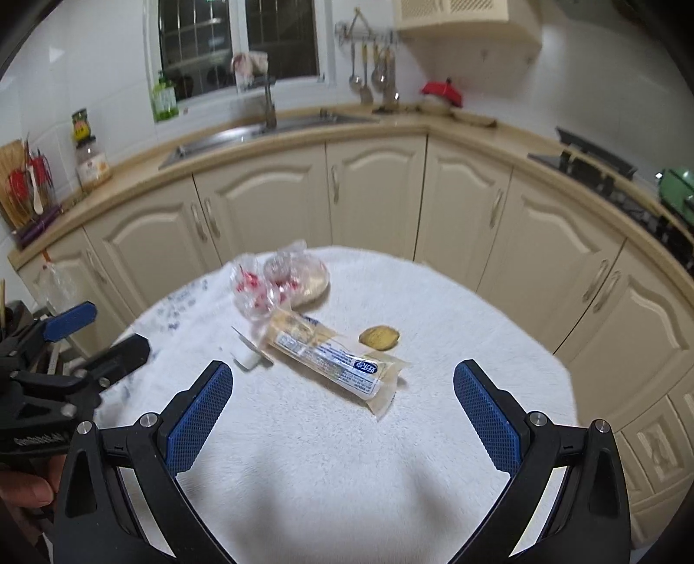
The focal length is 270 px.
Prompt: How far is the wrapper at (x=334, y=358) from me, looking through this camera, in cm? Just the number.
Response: 20.6

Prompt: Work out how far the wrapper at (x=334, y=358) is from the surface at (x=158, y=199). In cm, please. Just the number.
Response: 72.7

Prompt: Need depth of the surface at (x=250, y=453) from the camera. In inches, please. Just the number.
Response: 6.8

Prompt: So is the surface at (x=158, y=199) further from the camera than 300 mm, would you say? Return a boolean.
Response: true

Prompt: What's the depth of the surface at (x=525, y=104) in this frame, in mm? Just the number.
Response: 761

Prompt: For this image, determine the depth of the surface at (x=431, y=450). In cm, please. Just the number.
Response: 16.9

